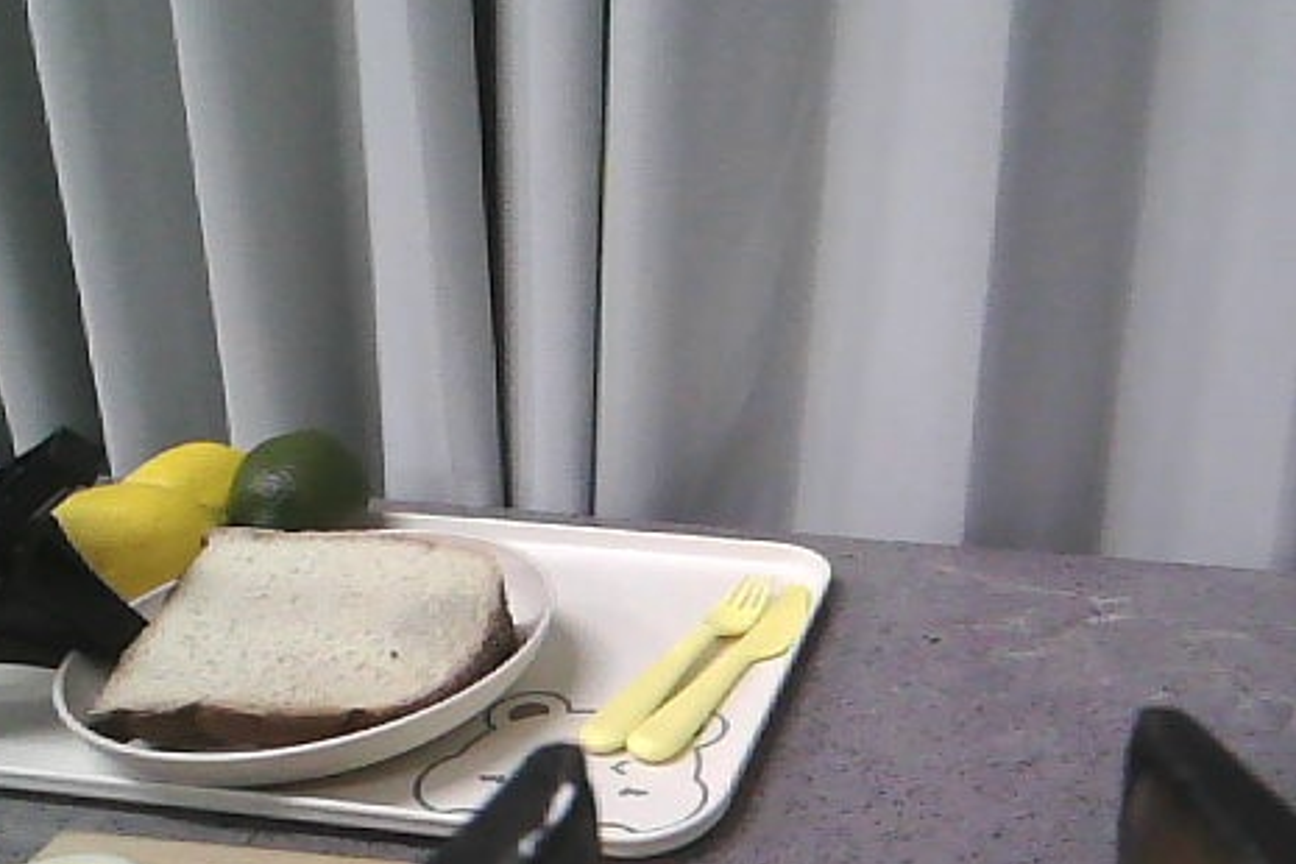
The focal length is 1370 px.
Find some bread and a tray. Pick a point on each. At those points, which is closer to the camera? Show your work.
Bread: pixel (299, 636), depth: about 55.5 cm
Tray: pixel (634, 589), depth: about 70.5 cm
Comparison: 55.5 < 70.5
Closer to the camera: bread
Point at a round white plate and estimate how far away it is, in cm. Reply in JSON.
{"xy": [82, 678], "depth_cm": 55.5}
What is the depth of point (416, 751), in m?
0.560
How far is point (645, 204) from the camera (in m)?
0.741
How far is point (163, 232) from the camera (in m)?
0.836
